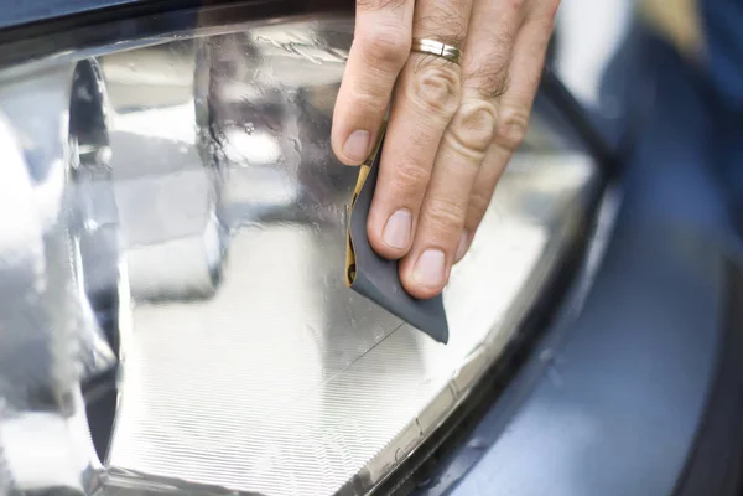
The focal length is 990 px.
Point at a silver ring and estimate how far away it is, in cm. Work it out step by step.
Location: (437, 50)
Opposite edges: (412, 42), (461, 56)
Apparent size = √((461 − 412)² + (56 − 42)²) = 51 px
Actual size ≈ 2.1 cm
Distance = focal length × actual size ÷ apparent size = 990 × 2.1 ÷ 51 = 40.8 cm
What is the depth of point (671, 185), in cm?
44.8
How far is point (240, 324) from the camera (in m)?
0.378
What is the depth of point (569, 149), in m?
0.451
